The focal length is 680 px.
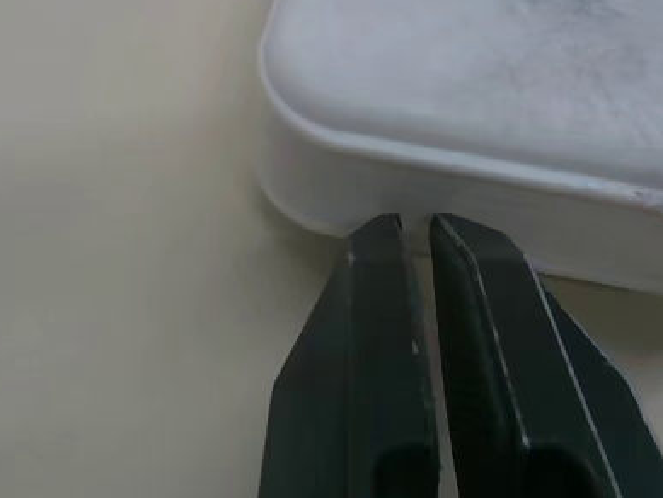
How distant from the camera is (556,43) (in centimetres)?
9.7

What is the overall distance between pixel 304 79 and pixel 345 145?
0.42 inches

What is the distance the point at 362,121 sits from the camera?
0.09m

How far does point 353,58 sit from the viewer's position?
0.303 feet

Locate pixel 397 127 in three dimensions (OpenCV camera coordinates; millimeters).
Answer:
(9, -16, 89)

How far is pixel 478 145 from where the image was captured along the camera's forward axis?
88 mm

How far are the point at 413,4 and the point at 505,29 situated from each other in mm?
14

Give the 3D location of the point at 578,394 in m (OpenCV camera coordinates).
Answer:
(0.023, 0.013, 0.063)

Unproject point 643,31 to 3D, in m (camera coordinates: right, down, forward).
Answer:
(0.048, -0.034, 0.100)

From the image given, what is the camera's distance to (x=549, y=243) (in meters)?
0.10

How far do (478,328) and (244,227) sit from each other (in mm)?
55

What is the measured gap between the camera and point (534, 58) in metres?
0.10

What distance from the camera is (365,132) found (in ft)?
0.29

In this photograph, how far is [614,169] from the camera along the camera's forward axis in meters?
0.09

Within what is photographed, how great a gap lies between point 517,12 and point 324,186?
0.04 metres

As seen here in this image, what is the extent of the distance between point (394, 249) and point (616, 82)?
0.144 ft

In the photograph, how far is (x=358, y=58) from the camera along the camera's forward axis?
0.09 meters

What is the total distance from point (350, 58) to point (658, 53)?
4.7 cm
